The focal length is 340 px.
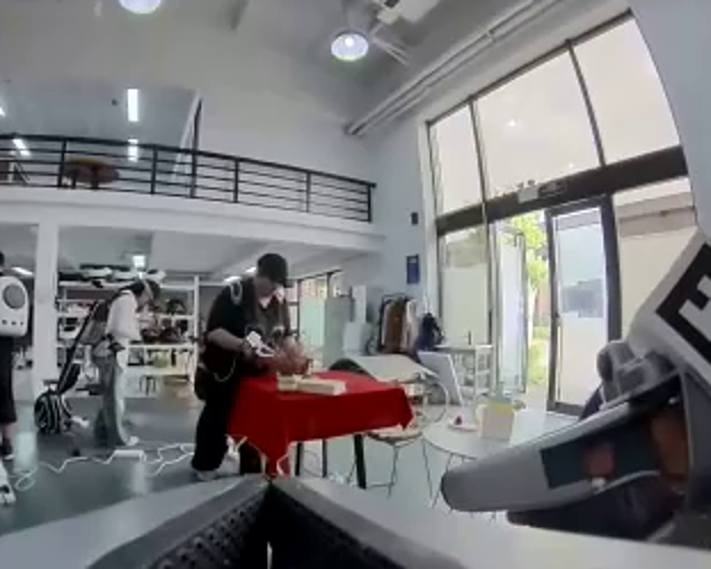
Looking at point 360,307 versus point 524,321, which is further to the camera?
point 360,307

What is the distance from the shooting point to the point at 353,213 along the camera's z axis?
5.828 m

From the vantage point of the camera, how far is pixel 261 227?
15.179ft

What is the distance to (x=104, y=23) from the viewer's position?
11.602ft

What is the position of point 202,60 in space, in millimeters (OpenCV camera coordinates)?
(-2136, -3492, 4478)

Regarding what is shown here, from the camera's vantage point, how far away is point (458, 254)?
507.2 cm

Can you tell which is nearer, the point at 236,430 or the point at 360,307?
the point at 236,430

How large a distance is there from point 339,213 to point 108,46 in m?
4.392

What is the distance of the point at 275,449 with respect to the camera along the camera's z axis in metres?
1.376

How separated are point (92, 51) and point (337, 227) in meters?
4.516

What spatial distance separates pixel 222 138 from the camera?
4.764 metres

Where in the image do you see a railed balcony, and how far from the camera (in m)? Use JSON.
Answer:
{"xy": [133, 165], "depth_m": 4.072}

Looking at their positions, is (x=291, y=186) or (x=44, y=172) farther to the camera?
(x=291, y=186)

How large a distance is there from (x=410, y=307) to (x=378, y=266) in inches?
45.12

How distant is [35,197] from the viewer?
2931mm

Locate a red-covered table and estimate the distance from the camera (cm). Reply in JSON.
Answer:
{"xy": [316, 407], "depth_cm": 149.0}

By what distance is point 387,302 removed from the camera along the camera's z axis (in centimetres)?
521.8

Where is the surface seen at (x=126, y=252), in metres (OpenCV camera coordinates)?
(-3.514, -0.553, 4.650)

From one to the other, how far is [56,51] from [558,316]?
290.30 inches
